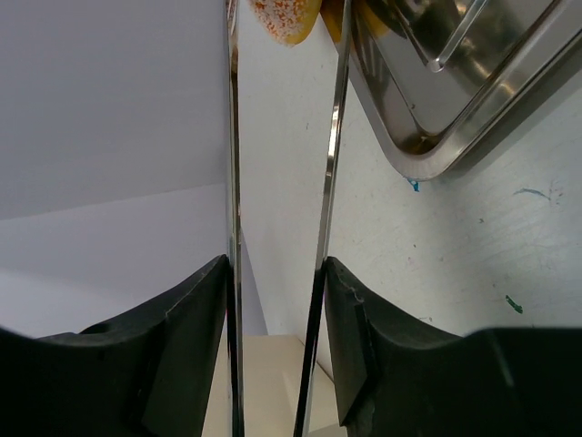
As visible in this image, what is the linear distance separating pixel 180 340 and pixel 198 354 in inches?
0.72

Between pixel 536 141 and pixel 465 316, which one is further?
pixel 465 316

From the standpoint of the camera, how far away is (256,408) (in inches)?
14.49

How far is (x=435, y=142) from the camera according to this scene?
0.514 ft

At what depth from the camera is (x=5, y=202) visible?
877 millimetres

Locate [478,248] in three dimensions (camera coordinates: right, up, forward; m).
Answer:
(0.079, -0.010, 0.149)

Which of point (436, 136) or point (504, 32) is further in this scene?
point (436, 136)

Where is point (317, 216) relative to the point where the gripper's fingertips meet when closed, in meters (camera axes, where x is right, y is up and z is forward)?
(0.032, 0.024, 0.196)

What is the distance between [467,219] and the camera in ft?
0.500

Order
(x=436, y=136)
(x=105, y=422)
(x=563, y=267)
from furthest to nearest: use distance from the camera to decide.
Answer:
(x=436, y=136) → (x=563, y=267) → (x=105, y=422)

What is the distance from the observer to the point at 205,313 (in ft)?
0.350

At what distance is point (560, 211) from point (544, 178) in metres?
0.012

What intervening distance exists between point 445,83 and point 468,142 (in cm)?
3.3

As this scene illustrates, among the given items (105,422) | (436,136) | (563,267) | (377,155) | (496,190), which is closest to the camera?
(105,422)

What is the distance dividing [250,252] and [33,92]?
0.555 m

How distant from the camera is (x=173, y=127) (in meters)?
0.827

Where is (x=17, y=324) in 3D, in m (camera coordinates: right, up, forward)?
(-0.680, -0.250, 0.875)

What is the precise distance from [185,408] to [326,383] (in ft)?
1.135

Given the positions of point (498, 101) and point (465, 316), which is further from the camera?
point (465, 316)

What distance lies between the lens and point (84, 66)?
0.613 m

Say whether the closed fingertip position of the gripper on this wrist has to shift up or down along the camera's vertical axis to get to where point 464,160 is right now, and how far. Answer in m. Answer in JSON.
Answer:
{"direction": "up", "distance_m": 0.043}

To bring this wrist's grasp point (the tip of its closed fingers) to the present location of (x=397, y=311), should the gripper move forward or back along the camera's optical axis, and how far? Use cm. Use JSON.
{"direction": "back", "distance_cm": 6.0}

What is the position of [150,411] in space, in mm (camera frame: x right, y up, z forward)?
(-27, -36, 68)

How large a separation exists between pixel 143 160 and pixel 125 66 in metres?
0.303

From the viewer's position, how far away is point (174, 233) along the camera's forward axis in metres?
1.026

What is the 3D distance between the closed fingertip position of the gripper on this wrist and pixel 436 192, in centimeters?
8.4

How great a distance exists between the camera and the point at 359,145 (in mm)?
235
